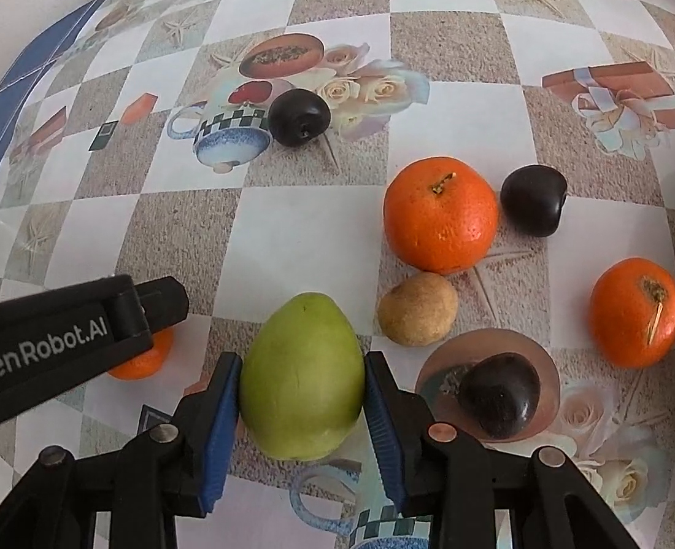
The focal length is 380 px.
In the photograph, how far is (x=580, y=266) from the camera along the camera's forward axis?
0.122m

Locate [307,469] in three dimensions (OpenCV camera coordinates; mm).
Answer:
(-9, 68, 120)

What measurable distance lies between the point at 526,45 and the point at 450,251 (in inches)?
5.52

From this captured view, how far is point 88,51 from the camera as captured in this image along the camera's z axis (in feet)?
0.862

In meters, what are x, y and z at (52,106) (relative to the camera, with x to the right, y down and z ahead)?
(-0.260, -0.157, 0.249)

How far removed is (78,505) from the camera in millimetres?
53

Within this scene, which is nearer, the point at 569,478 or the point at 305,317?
the point at 569,478

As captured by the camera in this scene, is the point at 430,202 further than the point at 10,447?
No

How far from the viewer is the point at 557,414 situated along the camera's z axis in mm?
108

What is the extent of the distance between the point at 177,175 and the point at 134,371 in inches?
4.11

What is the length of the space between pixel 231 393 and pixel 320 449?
3.0 centimetres

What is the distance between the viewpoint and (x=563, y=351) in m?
0.115

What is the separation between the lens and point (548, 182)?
11.5cm

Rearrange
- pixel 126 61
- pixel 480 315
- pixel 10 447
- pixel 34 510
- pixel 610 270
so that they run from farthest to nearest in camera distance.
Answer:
pixel 126 61
pixel 10 447
pixel 480 315
pixel 610 270
pixel 34 510

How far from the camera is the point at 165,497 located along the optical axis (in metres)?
0.059

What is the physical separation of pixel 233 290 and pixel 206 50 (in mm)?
175

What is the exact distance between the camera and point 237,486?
12.2cm

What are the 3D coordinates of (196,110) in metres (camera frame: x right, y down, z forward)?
(-0.080, -0.095, 0.192)

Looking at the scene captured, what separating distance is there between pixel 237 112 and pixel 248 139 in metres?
0.023

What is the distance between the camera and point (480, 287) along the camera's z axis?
130mm

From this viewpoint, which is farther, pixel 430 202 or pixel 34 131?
pixel 34 131

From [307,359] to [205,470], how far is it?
42 millimetres

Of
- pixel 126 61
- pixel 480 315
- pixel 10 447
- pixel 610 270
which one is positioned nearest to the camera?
pixel 610 270
